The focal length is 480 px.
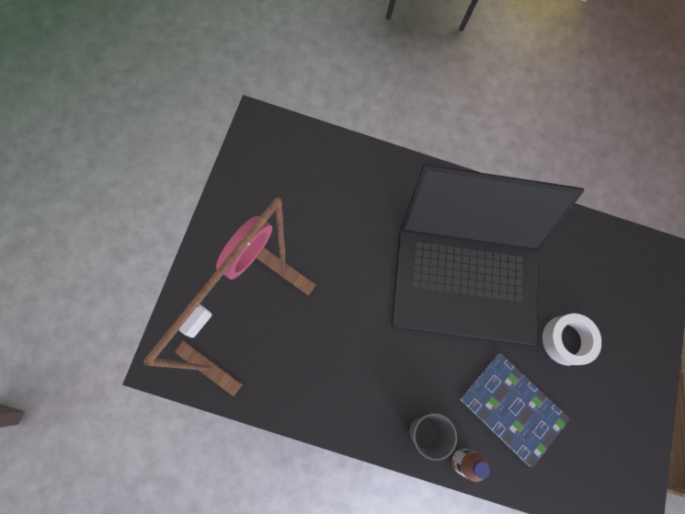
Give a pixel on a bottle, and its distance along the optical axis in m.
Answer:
(470,464), 0.964 m

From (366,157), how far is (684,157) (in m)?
2.06

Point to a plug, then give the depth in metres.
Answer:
(195,321), 0.650 metres

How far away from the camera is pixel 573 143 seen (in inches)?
93.49

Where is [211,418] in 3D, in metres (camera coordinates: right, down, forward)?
(-0.519, 0.638, 1.909)

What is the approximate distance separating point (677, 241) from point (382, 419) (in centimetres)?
87.8

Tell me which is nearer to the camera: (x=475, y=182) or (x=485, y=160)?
(x=475, y=182)

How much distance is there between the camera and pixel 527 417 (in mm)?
1076

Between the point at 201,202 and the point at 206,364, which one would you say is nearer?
the point at 206,364

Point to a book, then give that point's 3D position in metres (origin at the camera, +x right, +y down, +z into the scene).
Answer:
[515,409], at (0.383, 0.339, 1.078)

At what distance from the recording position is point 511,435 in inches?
41.89

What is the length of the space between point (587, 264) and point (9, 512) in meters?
2.11

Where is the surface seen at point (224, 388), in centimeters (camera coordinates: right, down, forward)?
(-25.1, 28.0, 103.3)

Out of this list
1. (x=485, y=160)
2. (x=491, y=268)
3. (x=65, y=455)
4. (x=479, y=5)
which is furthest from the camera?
(x=479, y=5)

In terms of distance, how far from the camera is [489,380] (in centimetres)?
108.8

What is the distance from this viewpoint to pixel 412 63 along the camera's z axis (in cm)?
239.6

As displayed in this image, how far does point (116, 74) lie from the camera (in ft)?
7.30

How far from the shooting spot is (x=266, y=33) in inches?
92.77

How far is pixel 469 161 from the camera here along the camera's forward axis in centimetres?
229.6

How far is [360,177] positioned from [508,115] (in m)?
1.50
